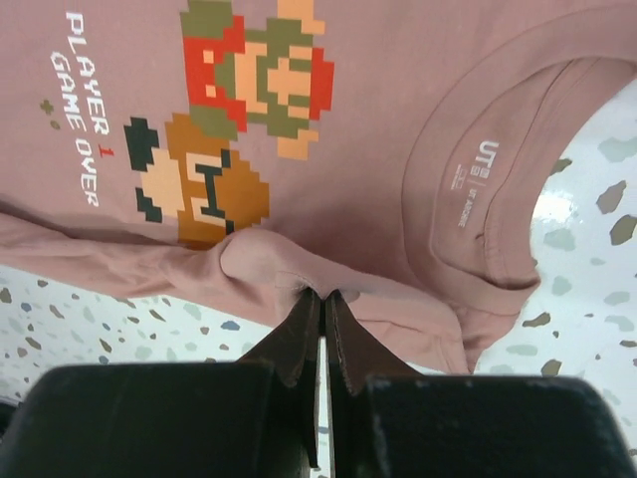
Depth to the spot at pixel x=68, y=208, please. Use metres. 0.323
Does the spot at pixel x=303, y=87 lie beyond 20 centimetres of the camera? yes
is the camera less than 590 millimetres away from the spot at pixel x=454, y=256 yes
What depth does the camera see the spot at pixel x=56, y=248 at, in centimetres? 31.7
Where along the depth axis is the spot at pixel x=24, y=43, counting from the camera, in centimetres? 26.8
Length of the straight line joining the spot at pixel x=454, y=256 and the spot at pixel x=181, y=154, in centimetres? 20.2
